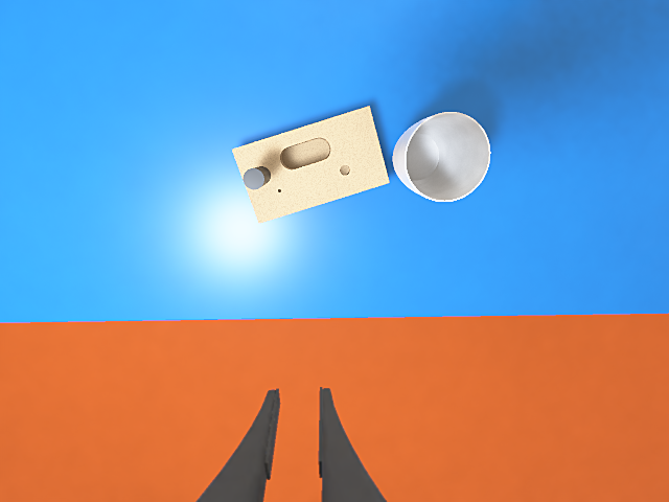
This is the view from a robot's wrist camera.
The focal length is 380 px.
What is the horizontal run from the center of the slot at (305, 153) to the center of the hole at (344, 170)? 5.0 centimetres
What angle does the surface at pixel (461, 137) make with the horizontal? 85 degrees
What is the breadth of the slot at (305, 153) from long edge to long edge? 2.7 centimetres
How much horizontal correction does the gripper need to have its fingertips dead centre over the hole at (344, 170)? 6.8 centimetres
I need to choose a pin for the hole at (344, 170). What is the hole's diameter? 1.2 centimetres
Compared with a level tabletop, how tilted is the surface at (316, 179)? 0 degrees
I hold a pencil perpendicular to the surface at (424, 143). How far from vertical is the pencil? 0 degrees
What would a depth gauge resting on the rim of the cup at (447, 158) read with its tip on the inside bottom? 11.3 centimetres
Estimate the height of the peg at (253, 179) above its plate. 6.6 centimetres
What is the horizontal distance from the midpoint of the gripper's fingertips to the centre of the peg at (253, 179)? 7.0 centimetres
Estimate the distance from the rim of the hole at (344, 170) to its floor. 1.0 centimetres
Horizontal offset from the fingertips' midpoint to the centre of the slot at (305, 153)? 7.0 centimetres
